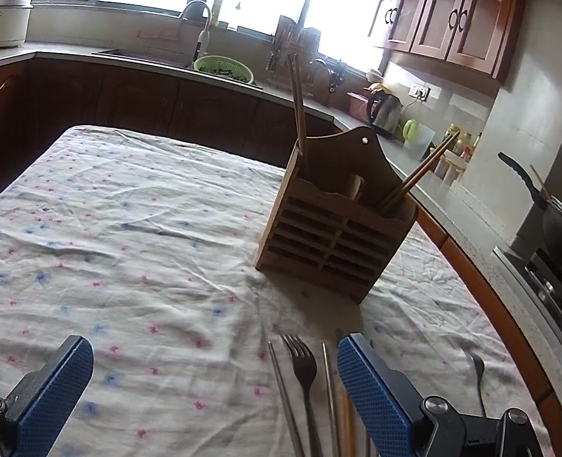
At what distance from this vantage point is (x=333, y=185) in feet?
1.27

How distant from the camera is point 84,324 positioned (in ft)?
0.73

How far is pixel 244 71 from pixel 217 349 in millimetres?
1620

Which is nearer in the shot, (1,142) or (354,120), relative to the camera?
(1,142)

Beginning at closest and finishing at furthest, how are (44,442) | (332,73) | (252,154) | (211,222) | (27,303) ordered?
(44,442) < (27,303) < (211,222) < (252,154) < (332,73)

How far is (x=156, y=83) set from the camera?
1261mm

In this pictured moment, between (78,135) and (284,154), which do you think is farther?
(284,154)

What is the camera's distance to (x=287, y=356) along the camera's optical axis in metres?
0.28

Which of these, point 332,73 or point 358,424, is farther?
point 332,73

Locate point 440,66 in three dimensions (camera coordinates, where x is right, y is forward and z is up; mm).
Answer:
(798, 1306, 758)

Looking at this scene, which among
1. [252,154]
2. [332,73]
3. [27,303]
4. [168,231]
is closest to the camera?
[27,303]

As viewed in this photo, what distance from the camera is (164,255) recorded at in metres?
0.33

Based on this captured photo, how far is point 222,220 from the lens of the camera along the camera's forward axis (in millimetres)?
431

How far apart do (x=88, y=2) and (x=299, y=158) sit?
2.16 m

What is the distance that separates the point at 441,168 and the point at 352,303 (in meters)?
1.10

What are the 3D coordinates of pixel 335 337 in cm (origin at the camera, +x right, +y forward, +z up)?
(6.0, 33.1, -11.2)

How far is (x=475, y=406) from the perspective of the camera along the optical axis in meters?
0.32

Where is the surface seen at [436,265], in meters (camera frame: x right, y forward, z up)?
(0.314, 0.605, -0.068)

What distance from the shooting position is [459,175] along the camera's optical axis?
3.778 feet

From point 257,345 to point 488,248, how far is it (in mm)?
701

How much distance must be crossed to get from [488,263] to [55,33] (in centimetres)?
233.1

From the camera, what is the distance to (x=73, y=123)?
1.26m

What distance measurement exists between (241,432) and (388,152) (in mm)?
1181
